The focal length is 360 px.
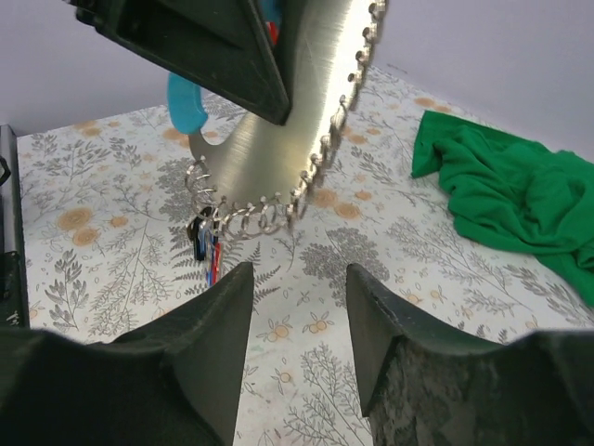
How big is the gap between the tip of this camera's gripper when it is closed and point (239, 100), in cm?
8.4

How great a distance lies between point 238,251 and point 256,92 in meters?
0.251

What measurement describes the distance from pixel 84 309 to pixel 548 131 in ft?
2.214

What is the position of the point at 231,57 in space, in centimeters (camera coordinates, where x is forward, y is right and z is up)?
(16.0, -3.1, 7.5)

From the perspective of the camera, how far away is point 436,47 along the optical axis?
26.85 inches

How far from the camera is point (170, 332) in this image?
0.256 ft

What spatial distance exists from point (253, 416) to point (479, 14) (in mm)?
671

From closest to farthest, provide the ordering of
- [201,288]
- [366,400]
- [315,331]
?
1. [366,400]
2. [315,331]
3. [201,288]

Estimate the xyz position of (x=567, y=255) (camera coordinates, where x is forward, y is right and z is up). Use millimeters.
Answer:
(373, 278, -30)

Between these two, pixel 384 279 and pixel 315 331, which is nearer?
pixel 315 331

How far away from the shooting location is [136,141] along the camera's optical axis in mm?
565

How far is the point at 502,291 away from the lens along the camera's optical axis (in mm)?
360

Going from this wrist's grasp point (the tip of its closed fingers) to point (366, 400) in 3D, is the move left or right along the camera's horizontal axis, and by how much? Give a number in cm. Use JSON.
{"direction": "right", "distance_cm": 1.9}

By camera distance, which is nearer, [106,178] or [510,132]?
[106,178]

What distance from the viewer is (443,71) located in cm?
68.9

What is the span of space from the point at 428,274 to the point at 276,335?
0.170 m

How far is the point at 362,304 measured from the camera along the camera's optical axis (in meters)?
0.110

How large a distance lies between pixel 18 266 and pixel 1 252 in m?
0.031

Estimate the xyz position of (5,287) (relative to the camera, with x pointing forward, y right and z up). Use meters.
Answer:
(0.354, -0.291, -0.059)

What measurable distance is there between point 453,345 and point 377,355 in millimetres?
24

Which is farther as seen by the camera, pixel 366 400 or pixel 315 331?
pixel 315 331

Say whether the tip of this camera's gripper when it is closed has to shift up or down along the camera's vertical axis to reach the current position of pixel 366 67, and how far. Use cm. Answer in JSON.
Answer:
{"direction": "up", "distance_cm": 8.6}

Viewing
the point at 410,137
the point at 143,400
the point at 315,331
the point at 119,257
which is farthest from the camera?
the point at 410,137

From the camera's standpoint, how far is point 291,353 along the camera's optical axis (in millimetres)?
311

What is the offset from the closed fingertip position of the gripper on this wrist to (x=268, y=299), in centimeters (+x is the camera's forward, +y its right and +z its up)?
(20.2, -3.0, -5.1)

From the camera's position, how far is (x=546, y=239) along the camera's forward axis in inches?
14.60

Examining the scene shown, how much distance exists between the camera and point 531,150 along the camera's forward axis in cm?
47.3
